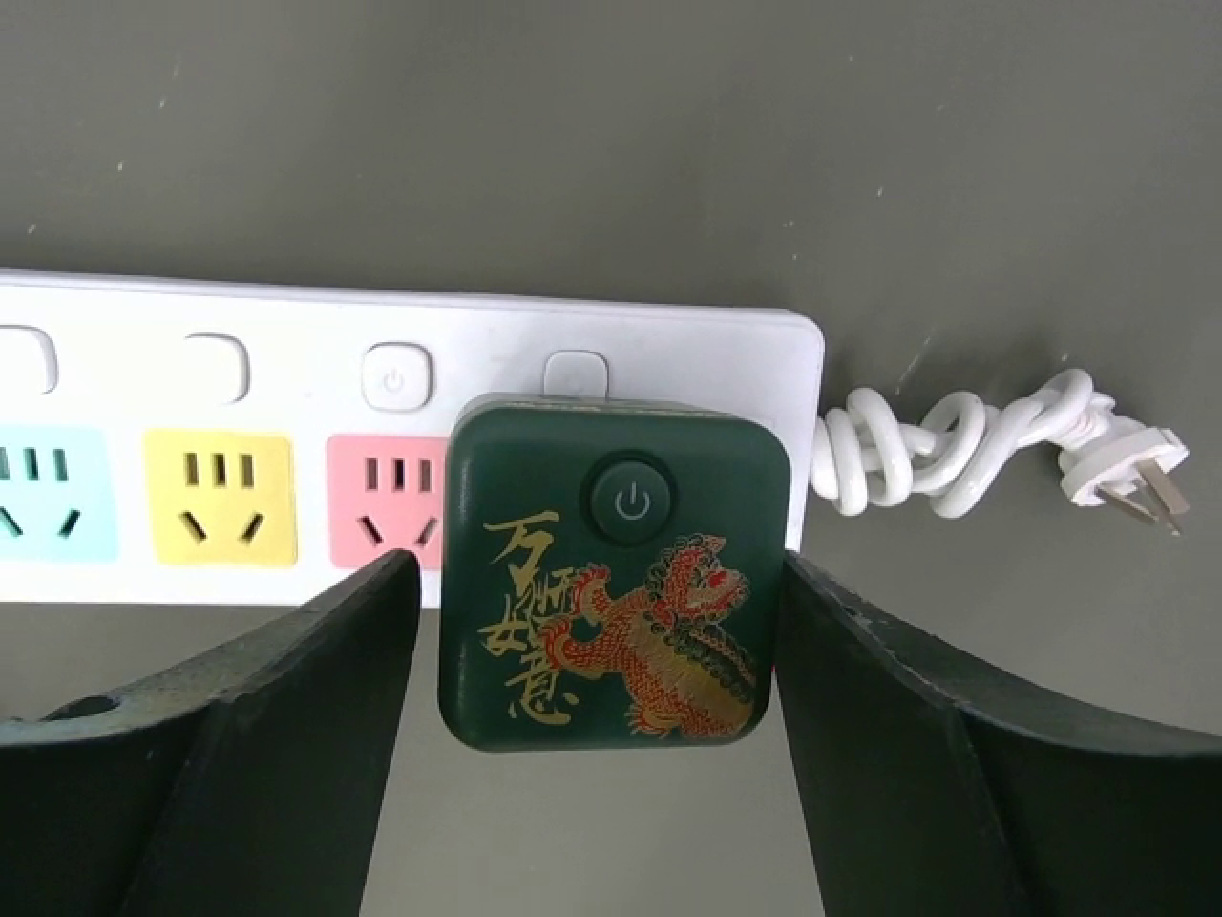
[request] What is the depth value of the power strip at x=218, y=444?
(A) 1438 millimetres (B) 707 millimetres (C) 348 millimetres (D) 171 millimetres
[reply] (D) 171 millimetres
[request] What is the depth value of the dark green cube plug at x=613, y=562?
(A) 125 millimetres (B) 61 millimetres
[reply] (A) 125 millimetres
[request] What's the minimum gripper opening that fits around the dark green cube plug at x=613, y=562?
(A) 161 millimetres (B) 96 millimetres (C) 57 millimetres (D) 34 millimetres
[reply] (C) 57 millimetres
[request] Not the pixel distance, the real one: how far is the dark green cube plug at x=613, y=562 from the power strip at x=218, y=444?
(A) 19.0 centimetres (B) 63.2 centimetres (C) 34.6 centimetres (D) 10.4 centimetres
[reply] (D) 10.4 centimetres
